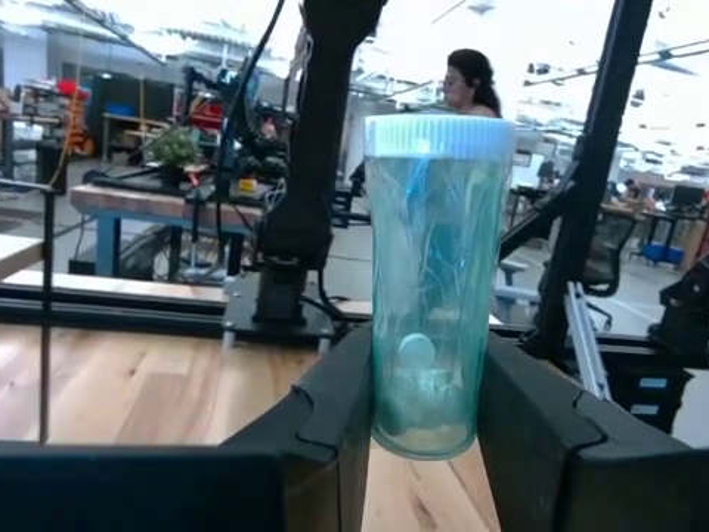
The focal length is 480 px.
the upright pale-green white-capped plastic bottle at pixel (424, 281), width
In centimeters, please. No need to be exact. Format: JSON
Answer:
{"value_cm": 2}
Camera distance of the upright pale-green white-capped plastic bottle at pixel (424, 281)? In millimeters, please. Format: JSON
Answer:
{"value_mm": 86}
